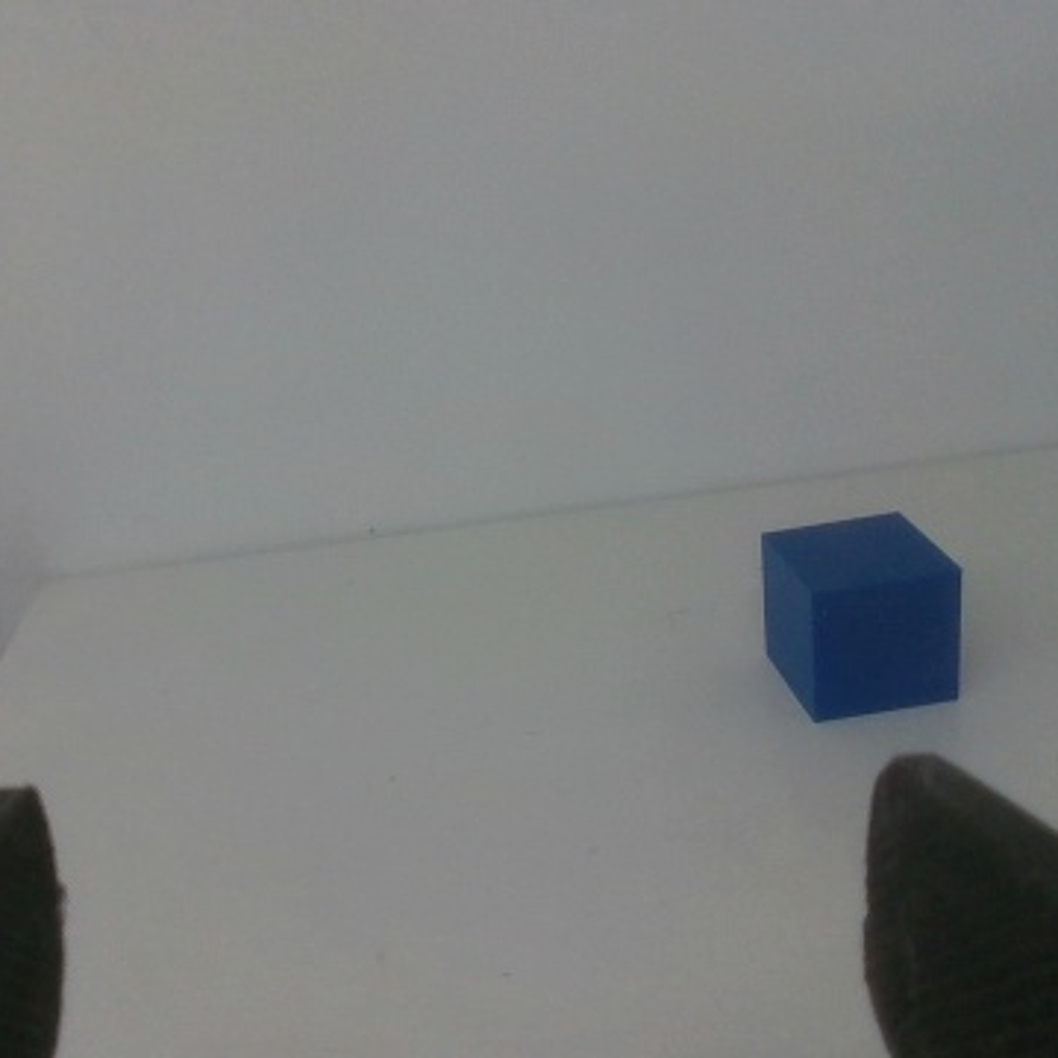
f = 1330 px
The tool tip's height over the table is 17.4 centimeters.
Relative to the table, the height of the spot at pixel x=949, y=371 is 4.4 centimeters.
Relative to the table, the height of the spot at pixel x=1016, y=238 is 10.1 centimeters.
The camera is 25.0 centimeters above the table.
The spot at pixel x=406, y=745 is 0.0 centimeters above the table.
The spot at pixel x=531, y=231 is 13.4 centimeters above the table.
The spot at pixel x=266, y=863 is 0.0 centimeters above the table.
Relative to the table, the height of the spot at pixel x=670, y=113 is 17.4 centimeters.
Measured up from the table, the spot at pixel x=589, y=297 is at 10.1 centimeters.
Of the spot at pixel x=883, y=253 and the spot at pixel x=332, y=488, the spot at pixel x=883, y=253 is higher.
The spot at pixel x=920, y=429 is 1.7 centimeters above the table.
